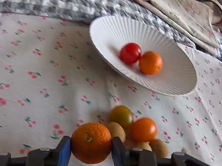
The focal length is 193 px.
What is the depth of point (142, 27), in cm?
39.3
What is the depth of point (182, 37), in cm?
45.1
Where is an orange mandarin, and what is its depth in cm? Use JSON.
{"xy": [91, 142], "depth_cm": 14.2}
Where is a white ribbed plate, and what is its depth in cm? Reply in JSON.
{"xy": [112, 33], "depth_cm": 35.3}
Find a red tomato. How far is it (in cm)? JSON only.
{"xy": [129, 52], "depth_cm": 31.4}
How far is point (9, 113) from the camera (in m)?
0.210
